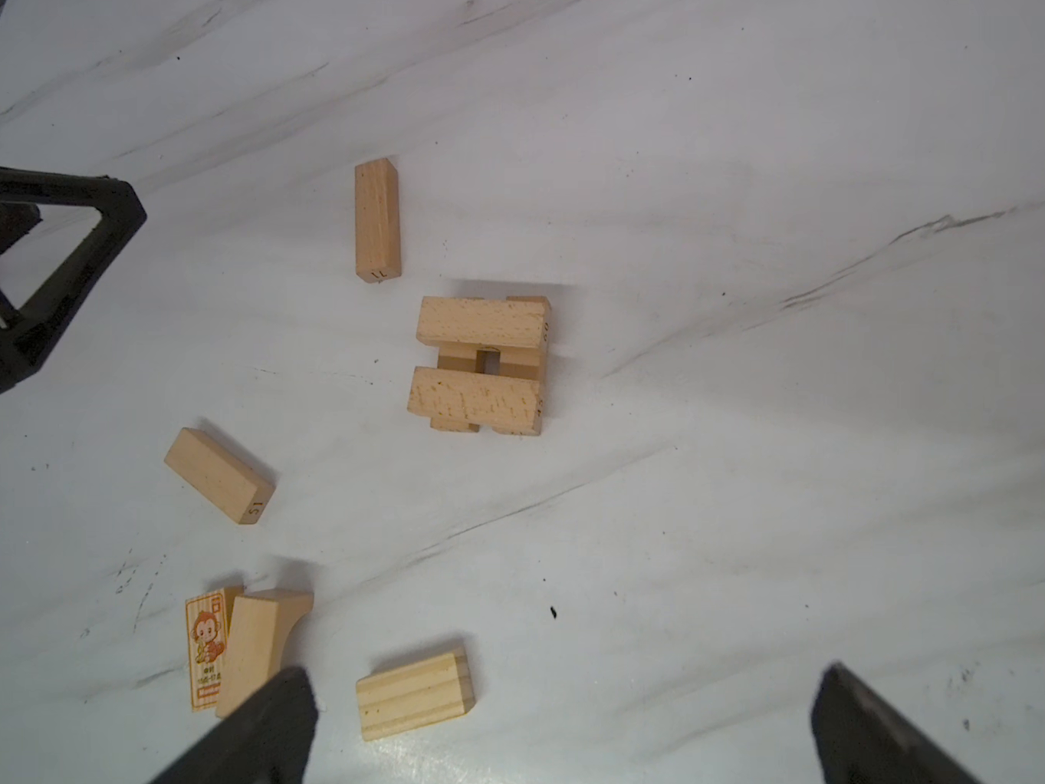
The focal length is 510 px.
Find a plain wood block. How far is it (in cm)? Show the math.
Location: (376, 179)
Edge pixels: (375, 160), (379, 281)
Size in the image = √((379 - 375)² + (281 - 160)²) = 121 px
Actual size ≈ 7.9 cm
Depth = focal length × actual size / size in the image = 510 × 7.9 / 121 = 33.3 cm
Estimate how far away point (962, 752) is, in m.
0.226
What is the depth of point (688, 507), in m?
0.272
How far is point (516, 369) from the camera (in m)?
0.293
